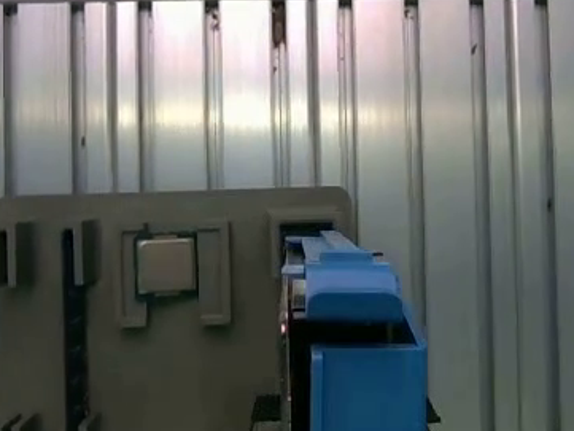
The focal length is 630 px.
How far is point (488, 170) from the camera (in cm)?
38.1
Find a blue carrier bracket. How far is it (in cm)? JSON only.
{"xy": [369, 380], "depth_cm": 10.9}
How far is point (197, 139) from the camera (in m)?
0.376
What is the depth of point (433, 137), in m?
0.380
